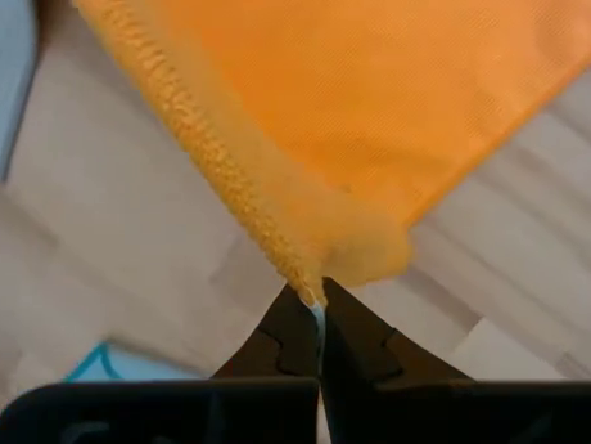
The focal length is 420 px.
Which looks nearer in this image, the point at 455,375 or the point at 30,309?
the point at 455,375

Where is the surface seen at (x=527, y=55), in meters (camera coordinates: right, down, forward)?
(0.129, -0.092, 0.233)

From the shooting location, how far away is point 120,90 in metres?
0.269

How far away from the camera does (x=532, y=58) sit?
0.233 meters

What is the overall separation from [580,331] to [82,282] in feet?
1.080

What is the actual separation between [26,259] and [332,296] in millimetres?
293

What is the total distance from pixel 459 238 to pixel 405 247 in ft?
0.107

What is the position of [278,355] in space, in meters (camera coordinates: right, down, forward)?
(-0.003, 0.021, 0.064)

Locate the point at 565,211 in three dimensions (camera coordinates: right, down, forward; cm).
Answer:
(15.6, -0.6, 24.4)

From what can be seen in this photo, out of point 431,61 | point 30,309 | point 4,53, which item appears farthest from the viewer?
point 30,309

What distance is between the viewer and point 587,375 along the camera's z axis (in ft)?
0.837

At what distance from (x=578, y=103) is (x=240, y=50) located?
0.642 feet

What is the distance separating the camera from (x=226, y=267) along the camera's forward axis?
277mm

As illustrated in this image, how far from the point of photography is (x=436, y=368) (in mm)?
63

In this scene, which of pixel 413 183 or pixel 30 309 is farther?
pixel 30 309

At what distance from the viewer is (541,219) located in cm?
24.6

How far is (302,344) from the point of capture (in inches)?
2.72

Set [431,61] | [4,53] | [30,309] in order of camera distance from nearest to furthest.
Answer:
1. [431,61]
2. [4,53]
3. [30,309]

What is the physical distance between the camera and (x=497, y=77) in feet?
0.776

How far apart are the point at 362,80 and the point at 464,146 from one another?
7.1cm

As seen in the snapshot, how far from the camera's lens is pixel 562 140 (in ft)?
0.782

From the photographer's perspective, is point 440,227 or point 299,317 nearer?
point 299,317
